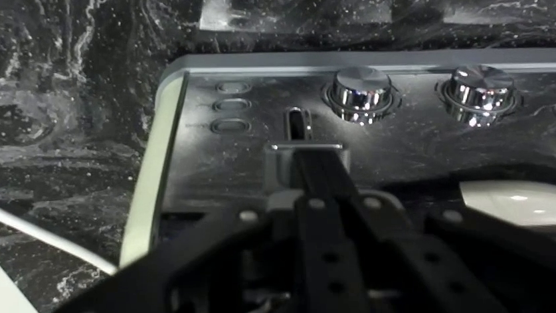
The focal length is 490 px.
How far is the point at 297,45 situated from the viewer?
286 millimetres

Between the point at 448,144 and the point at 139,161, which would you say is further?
the point at 139,161

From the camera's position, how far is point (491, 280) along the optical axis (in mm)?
119

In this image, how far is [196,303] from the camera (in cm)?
10.4

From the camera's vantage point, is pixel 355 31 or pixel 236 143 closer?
pixel 236 143

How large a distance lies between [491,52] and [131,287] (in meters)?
0.257

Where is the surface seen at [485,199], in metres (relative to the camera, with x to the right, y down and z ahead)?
(0.085, 0.018, 0.215)

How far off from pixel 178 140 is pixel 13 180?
0.574 ft

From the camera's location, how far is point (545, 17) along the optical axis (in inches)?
11.35

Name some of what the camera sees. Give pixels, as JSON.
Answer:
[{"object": "grey lever", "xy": [275, 168]}]

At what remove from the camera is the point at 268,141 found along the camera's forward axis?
22.2 cm

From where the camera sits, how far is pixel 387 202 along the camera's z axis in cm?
13.3

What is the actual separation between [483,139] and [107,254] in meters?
0.275

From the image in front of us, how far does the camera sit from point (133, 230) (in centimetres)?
18.0

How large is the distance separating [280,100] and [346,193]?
0.378ft

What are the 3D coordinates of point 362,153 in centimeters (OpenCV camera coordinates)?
(3.8, -0.1, 22.8)

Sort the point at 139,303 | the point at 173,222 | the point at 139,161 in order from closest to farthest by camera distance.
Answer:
the point at 139,303, the point at 173,222, the point at 139,161

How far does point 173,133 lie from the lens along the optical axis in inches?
8.66
